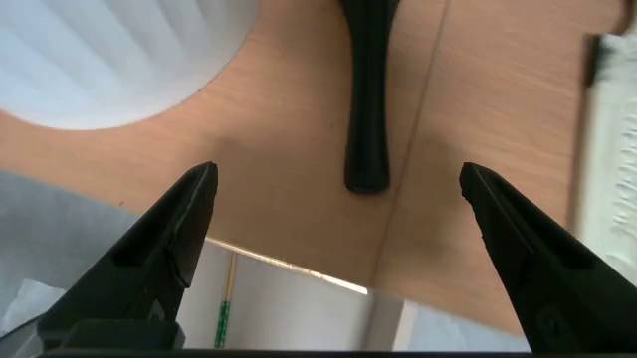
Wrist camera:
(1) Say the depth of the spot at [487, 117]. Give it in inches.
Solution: It's roughly 7.2 in from the lens.
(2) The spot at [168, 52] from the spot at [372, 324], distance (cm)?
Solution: approx 50.9 cm
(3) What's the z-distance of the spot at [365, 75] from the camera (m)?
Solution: 0.161 m.
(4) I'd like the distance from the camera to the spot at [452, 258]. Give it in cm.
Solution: Depth: 16.3 cm.
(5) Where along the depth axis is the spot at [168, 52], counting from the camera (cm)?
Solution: It's about 13.4 cm away.
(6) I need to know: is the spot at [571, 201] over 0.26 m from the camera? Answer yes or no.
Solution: No
